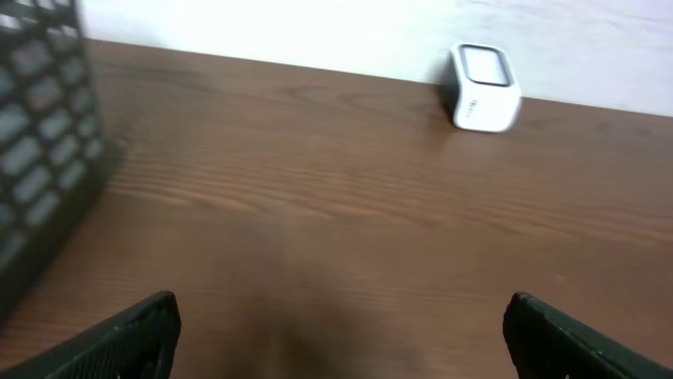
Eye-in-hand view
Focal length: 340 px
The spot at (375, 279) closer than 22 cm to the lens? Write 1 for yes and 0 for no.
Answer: 0
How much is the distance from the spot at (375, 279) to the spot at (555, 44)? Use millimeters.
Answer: ~540 mm.
